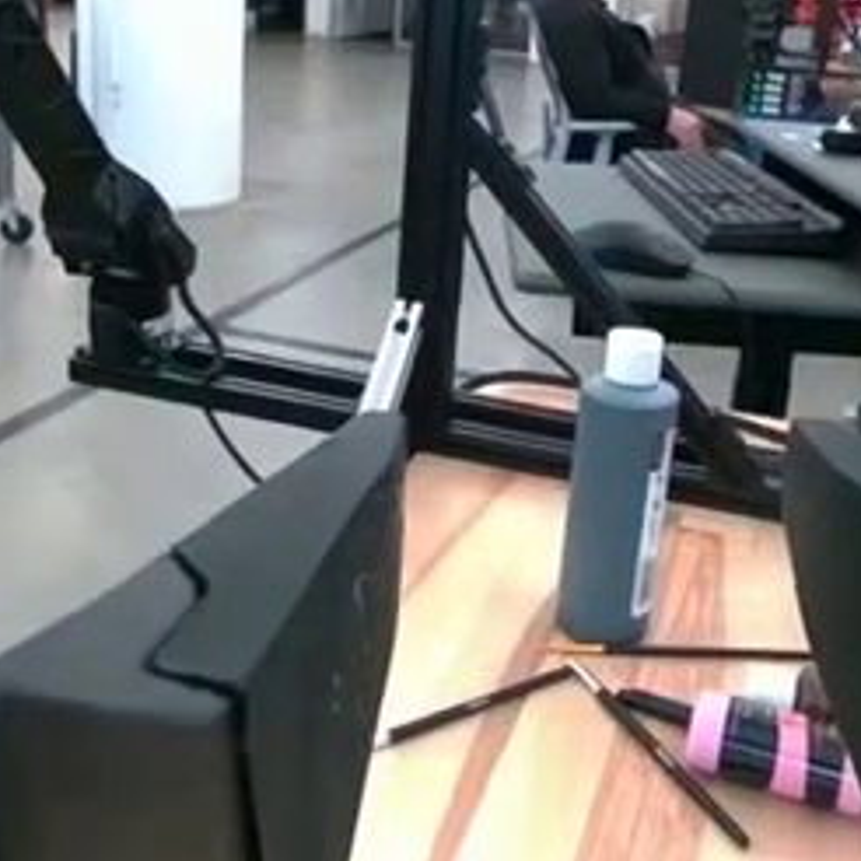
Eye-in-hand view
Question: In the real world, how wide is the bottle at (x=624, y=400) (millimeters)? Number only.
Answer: 46

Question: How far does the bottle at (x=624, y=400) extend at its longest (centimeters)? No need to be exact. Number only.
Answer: 16

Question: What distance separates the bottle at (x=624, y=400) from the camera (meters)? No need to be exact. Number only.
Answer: 0.55

